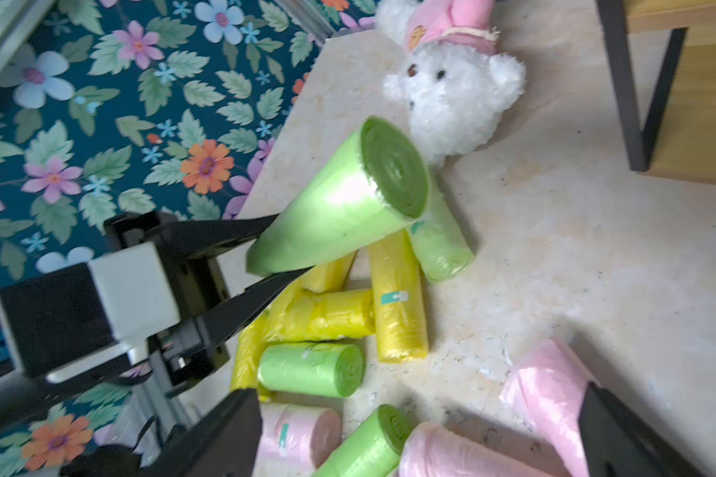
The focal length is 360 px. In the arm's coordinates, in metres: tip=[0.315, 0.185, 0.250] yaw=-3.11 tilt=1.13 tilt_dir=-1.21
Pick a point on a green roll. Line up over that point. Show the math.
Green roll: pixel (366, 195)
Spot straight below the gripper: (603, 436)
Offset right in the picture ~ -0.030 m
Offset up in the picture ~ 0.077 m
Picture right, in the arm's axes = (cos(yaw), sin(yaw)) = (cos(-3.11), sin(-3.11)) = (-1.000, -0.032)
Picture up, in the arm's axes = (-sin(yaw), cos(yaw)) = (0.032, -1.000)
Move = offset right * picture right + offset up * picture up = -0.030 * (-1.000, -0.032) + 0.077 * (0.032, -1.000) = (0.032, -0.076) m
New position = tip + move = (0.315, 0.185) + (0.032, -0.076) = (0.347, 0.109) m
Length of the move = sqrt(0.032**2 + (-0.076)**2) = 0.082 m
Already lined up (within 0.02 m)? 0.082 >= 0.02, so no
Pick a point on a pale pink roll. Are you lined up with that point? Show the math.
Pale pink roll: pixel (299, 440)
Spot straight below the gripper: (603, 436)
Offset right in the picture ~ -0.271 m
Offset up in the picture ~ -0.001 m
Picture right, in the arm's axes = (cos(yaw), sin(yaw)) = (cos(-3.11), sin(-3.11)) = (-1.000, -0.032)
Picture up, in the arm's axes = (-sin(yaw), cos(yaw)) = (0.032, -1.000)
Move = offset right * picture right + offset up * picture up = -0.271 * (-1.000, -0.032) + (-0.001) * (0.032, -1.000) = (0.271, 0.010) m
New position = tip + move = (0.315, 0.185) + (0.271, 0.010) = (0.586, 0.195) m
Length of the move = sqrt(0.271**2 + 0.010**2) = 0.271 m
Lined up (within 0.02 m)? 0.271 >= 0.02, so no
